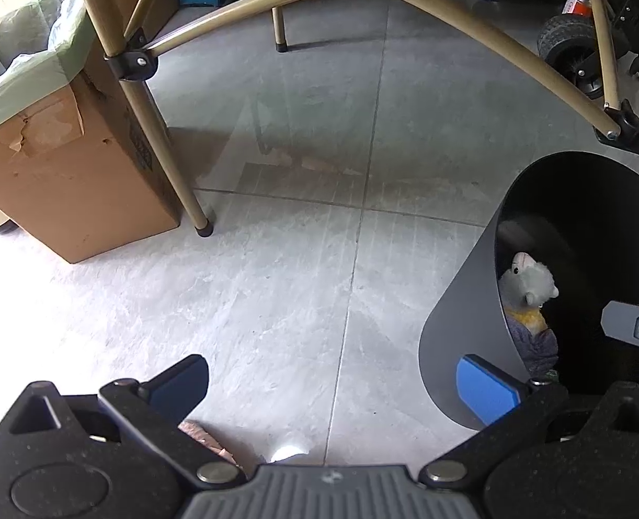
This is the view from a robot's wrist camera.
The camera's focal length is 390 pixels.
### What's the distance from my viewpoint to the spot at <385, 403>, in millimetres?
449 mm.

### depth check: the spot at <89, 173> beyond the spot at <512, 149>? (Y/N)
N.

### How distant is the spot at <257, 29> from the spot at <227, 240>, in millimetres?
518 mm.

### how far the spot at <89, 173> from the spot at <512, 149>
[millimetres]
636 mm.

